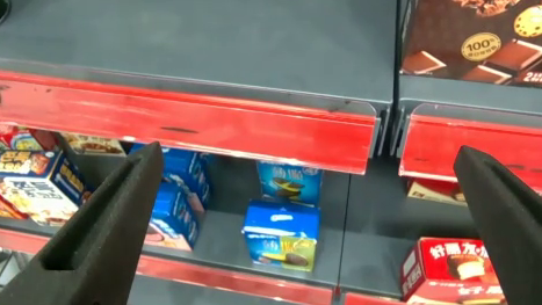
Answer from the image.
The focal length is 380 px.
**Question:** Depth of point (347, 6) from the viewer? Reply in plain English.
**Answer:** Point (347, 6) sits about 0.301 m away.

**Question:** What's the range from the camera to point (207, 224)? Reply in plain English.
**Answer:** It's roughly 0.646 m from the lens.

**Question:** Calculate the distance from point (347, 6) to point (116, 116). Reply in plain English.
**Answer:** Looks like 0.194 m.

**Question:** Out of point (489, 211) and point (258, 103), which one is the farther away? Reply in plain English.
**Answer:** Point (258, 103) is further away.

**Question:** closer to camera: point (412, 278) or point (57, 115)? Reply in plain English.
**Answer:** The nearer one is point (57, 115).

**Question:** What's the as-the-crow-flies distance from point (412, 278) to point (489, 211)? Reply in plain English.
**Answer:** About 0.485 m.

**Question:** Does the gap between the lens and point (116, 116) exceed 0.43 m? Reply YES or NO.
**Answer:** NO

